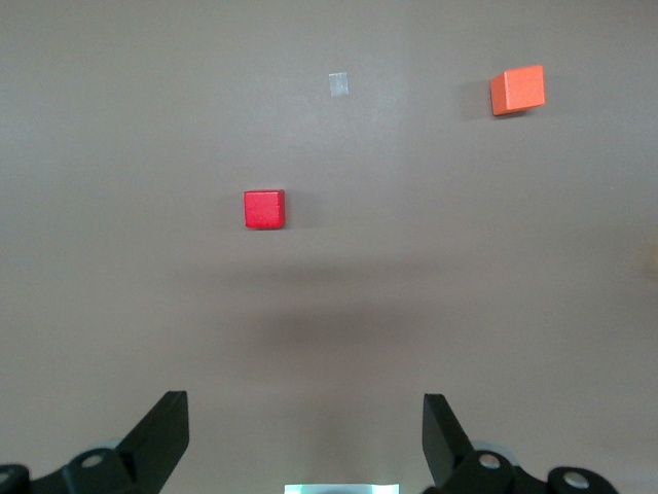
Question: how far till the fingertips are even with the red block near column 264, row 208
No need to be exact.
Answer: ~38 cm

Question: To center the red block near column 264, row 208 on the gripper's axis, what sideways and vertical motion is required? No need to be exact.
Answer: left by 8 cm and up by 9 cm

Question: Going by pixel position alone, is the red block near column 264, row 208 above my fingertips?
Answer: yes

